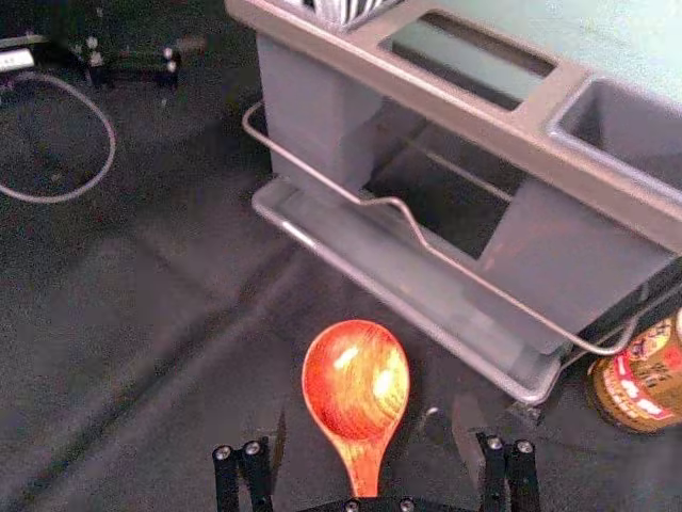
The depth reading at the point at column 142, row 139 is 365 millimeters.
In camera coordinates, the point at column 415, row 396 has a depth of 256 millimeters.
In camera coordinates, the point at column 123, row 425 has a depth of 239 millimeters.
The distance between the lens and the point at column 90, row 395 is 247 millimeters.
